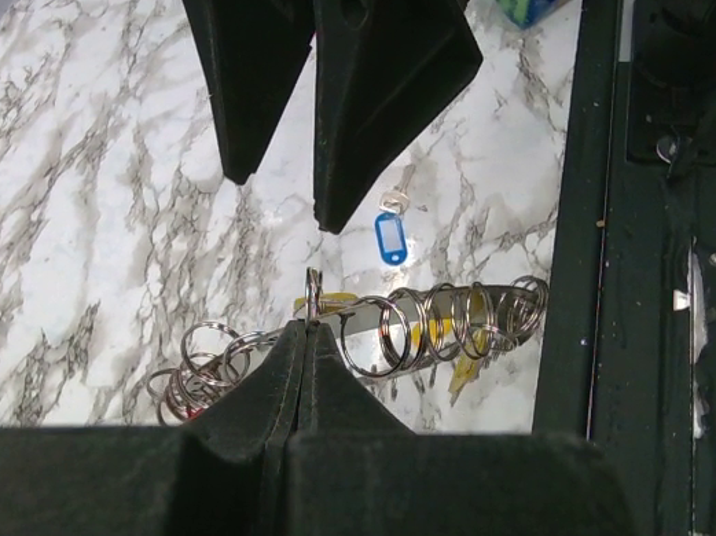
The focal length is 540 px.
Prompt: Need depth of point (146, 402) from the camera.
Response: 17 inches

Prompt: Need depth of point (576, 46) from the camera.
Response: 20 inches

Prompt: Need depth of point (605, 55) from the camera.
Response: 20 inches

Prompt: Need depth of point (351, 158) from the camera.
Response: 7 inches

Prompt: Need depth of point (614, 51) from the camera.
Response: 20 inches

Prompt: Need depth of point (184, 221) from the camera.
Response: 20 inches

